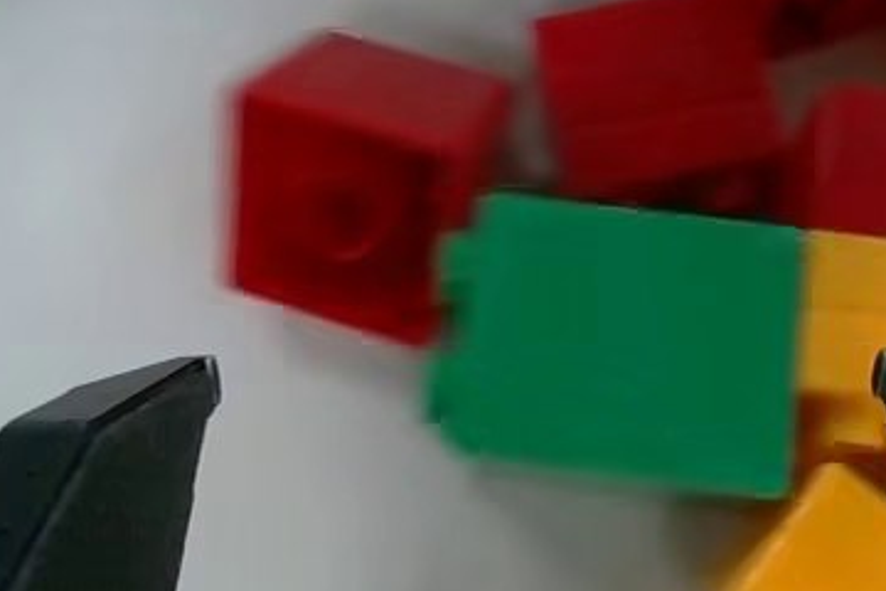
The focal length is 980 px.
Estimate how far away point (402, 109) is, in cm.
12.4
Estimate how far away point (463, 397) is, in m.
0.113
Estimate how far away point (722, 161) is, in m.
0.125
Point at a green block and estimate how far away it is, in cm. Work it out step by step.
Pixel: (621, 343)
Edge pixels: (452, 324), (794, 365)
Apparent span = √((794 − 452)² + (365 − 324)²) = 344 px
Actual span ≈ 4.0 cm
Depth = focal length × actual span / apparent span = 980 × 4.0 / 344 = 11.4 cm
